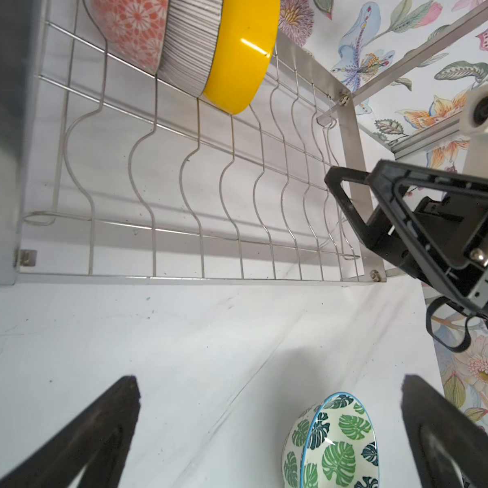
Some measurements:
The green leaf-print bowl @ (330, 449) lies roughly 27 cm from the fingertips.
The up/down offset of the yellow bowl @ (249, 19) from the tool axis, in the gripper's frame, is 13 cm up.
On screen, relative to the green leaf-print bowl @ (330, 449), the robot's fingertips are higher.
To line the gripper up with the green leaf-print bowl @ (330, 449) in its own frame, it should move 6 cm to the right and 24 cm down.
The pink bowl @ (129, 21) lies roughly 21 cm from the fingertips.
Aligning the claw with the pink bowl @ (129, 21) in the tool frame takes 9 cm to the left and 12 cm up.
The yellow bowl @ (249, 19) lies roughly 22 cm from the fingertips.
